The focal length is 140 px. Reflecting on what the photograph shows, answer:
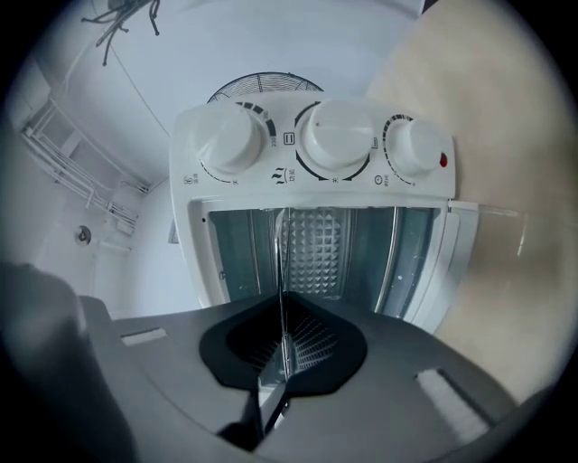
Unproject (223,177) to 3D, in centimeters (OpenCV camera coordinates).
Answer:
(-4.2, -3.1, 7.8)

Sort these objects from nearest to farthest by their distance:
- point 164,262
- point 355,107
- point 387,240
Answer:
point 355,107 < point 387,240 < point 164,262

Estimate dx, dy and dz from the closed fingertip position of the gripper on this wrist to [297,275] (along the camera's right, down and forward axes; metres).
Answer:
(0.026, 0.081, 0.266)

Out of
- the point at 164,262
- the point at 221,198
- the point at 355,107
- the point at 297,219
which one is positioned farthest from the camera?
the point at 164,262

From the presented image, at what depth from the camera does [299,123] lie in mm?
69

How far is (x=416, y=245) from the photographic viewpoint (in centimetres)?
12.6

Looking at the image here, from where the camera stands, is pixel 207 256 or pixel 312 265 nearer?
pixel 207 256

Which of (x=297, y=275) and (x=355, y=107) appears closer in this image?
(x=355, y=107)

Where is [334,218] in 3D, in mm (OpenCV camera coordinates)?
(109, -23, 331)

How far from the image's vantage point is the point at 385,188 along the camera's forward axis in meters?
0.08

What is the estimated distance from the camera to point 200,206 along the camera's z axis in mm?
87

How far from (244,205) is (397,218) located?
0.18 m

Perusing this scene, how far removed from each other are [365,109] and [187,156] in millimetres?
123

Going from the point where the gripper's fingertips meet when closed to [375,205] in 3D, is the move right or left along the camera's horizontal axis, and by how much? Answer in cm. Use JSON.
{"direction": "right", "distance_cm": 6.8}

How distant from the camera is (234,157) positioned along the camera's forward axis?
0.06 metres

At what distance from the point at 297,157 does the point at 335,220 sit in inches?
10.99

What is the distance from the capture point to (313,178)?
3.11 inches

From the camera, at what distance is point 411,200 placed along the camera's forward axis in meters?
0.09

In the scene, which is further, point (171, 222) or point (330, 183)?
point (171, 222)

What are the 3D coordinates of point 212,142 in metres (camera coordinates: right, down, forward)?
(-0.042, -0.046, 0.062)

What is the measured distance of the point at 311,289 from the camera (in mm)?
383

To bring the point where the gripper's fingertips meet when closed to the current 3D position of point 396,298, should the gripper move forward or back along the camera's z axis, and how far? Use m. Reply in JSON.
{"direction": "forward", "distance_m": 0.047}

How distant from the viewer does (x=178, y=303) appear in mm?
925

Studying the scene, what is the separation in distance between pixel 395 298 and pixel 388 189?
17.0cm

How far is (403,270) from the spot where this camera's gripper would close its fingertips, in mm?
161

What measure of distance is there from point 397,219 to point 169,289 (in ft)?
5.29

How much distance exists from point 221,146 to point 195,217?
0.05 meters
